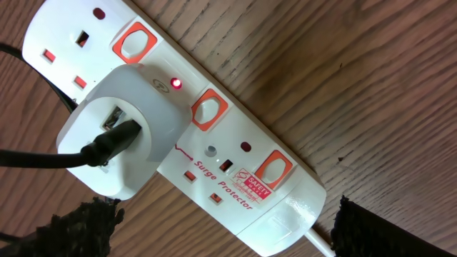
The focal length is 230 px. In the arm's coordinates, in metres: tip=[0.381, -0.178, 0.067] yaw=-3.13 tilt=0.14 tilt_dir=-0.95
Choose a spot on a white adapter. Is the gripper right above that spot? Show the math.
White adapter: pixel (134, 168)
Where the gripper would land: (232, 162)
Error right in the picture ≈ -0.044 m
Error up in the picture ≈ 0.010 m (measured parallel to the ground, though from here the point appears below the landing spot)
Picture right, in the arm's axes = (cos(yaw), sin(yaw)) = (cos(-3.13), sin(-3.13)) = (-1.000, -0.012)
Picture up, in the arm's axes = (-sin(yaw), cos(yaw)) = (0.012, -1.000)
Move = error right × picture right + error up × picture up = -0.044 × (-1.000, -0.012) + 0.010 × (0.012, -1.000) = (0.044, -0.009) m
Goal = tip + move = (0.381, -0.178) + (0.044, -0.009) = (0.425, -0.187) m
Distance to move = √(0.044² + (-0.009)²) = 0.045 m
Lined up (within 0.02 m)? 0.045 ≥ 0.02, so no
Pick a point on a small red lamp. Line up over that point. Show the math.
Small red lamp: pixel (176, 84)
Where the gripper would land: (232, 162)
Error right in the picture ≈ -0.032 m
Error up in the picture ≈ 0.045 m
Picture right, in the arm's axes = (cos(yaw), sin(yaw)) = (cos(-3.13), sin(-3.13)) = (-1.000, -0.012)
Picture up, in the arm's axes = (-sin(yaw), cos(yaw)) = (0.012, -1.000)
Move = error right × picture right + error up × picture up = -0.032 × (-1.000, -0.012) + 0.045 × (0.012, -1.000) = (0.033, -0.045) m
Goal = tip + move = (0.381, -0.178) + (0.033, -0.045) = (0.414, -0.223) m
Distance to move = √(0.033² + (-0.045)²) = 0.056 m
Lined up before the move (within 0.02 m)? 0.056 ≥ 0.02, so no
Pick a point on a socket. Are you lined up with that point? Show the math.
Socket: pixel (235, 178)
Where the gripper would land: (232, 162)
Error right in the picture ≈ 0.003 m
Error up in the picture ≈ -0.011 m
Picture right, in the arm's axes = (cos(yaw), sin(yaw)) = (cos(-3.13), sin(-3.13)) = (-1.000, -0.012)
Picture up, in the arm's axes = (-sin(yaw), cos(yaw)) = (0.012, -1.000)
Move = error right × picture right + error up × picture up = 0.003 × (-1.000, -0.012) + (-0.011) × (0.012, -1.000) = (-0.003, 0.011) m
Goal = tip + move = (0.381, -0.178) + (-0.003, 0.011) = (0.378, -0.167) m
Distance to move = √((-0.003)² + 0.011²) = 0.011 m
Lined up (within 0.02 m)? 0.011 < 0.02, so yes
